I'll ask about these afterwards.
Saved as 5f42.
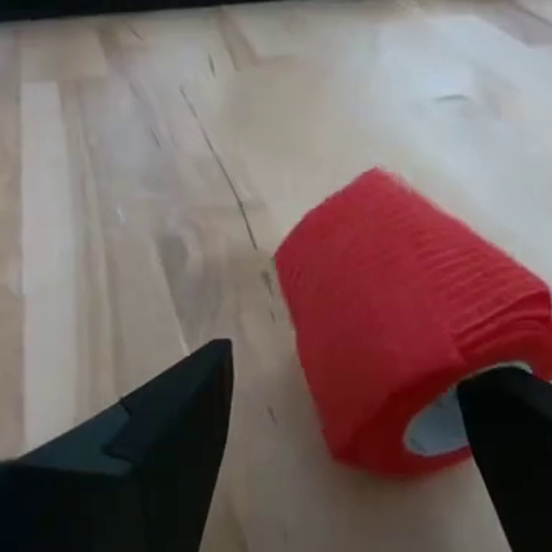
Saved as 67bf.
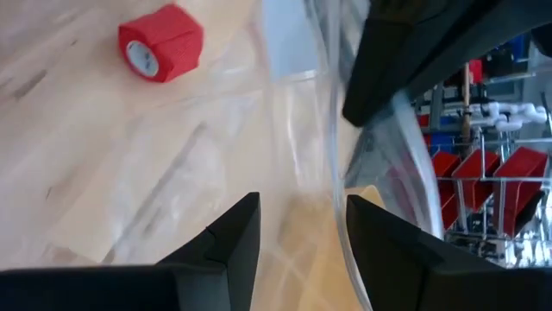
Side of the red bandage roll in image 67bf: left.
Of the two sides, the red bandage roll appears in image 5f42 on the right.
